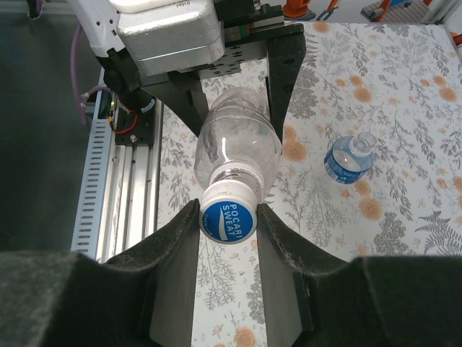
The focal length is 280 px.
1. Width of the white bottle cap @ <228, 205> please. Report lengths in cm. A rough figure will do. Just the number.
3
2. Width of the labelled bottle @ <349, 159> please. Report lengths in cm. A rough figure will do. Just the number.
6
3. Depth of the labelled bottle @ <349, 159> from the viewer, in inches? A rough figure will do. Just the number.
16
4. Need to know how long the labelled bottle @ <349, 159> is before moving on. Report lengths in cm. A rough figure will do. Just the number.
9
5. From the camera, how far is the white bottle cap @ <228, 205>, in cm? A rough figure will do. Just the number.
13
